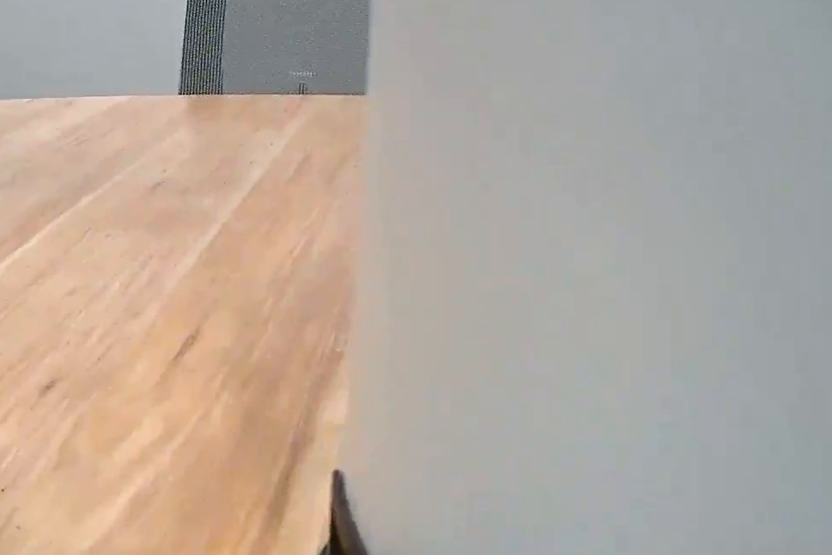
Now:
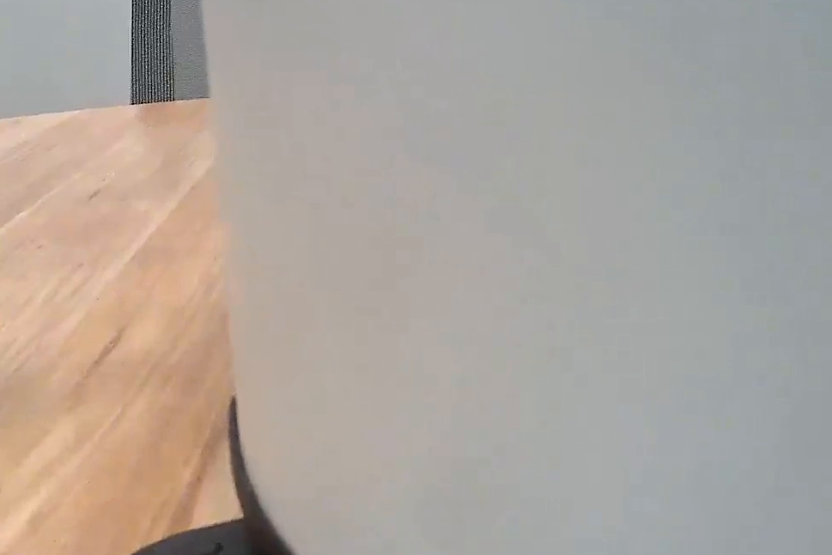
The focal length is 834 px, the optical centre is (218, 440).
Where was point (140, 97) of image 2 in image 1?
[189, 88]
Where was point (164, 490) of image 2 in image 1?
[255, 487]
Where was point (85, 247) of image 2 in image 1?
[154, 239]
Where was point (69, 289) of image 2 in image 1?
[144, 281]
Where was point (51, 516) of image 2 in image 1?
[150, 504]
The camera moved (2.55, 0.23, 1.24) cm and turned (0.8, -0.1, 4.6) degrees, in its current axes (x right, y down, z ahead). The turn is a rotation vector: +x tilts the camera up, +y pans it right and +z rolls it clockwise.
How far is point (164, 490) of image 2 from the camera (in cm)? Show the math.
In image 1: (255, 487)
Lens distortion: small
With the camera's turn undone = (255, 487) rotated by (-0.8, 0.1, -4.6) degrees = (261, 496)
Shift in x = 261 - 164 = 97 px
Pixels from centre = 261 - 218 = 43 px
Depth = (focal length * move right - pixels from centre * move ahead) / shift = (834 * 2.55 - 43 * 1.24) / 97 = (2126.7 - 53.32) / 97 = 2073.38 / 97 = 21.4 cm
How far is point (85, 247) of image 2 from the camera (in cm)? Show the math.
In image 1: (154, 239)
Lens distortion: small
With the camera's turn undone = (154, 239) rotated by (-0.8, 0.1, -4.6) degrees = (140, 257)
Shift in x = 140 - 85 = 55 px
Pixels from centre = 140 - 218 = -78 px
Depth = (focal length * move right - pixels from centre * move ahead) / shift = (834 * 2.55 - (-78) * 1.24) / 55 = (2126.7 - (-96.72)) / 55 = 2223.42 / 55 = 40.4 cm
